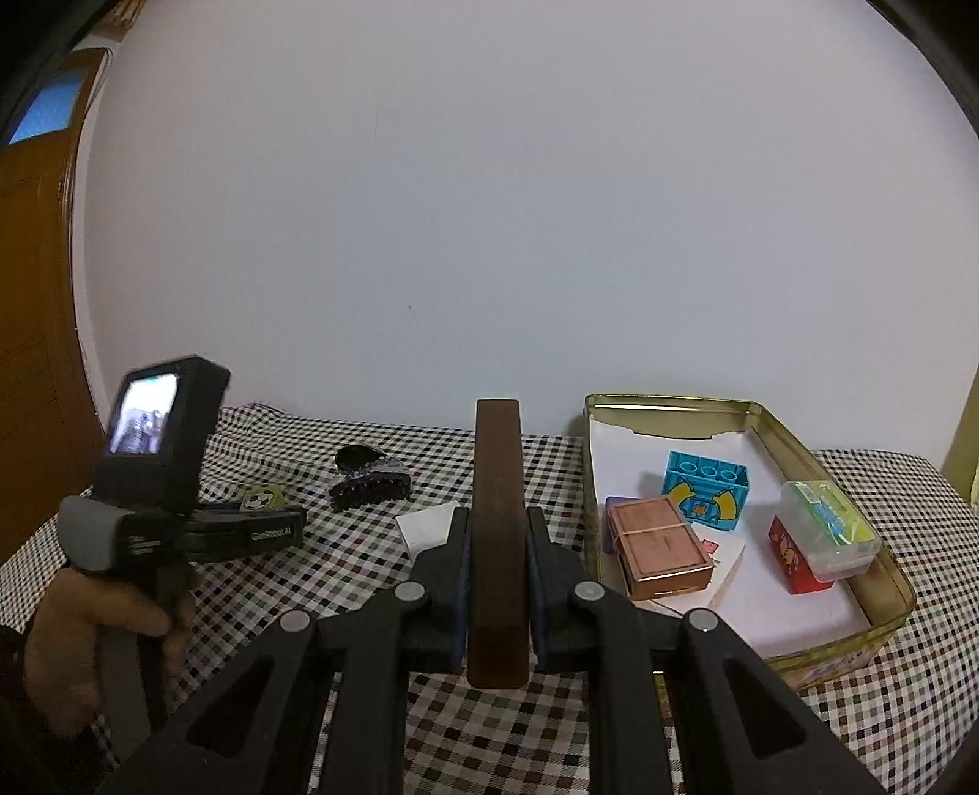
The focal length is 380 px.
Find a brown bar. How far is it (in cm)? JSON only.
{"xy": [497, 520], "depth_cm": 9.5}
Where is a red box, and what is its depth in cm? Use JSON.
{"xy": [796, 570], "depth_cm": 16.0}
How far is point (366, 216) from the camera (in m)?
0.358
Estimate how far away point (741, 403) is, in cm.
32.3
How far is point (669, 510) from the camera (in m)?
0.186
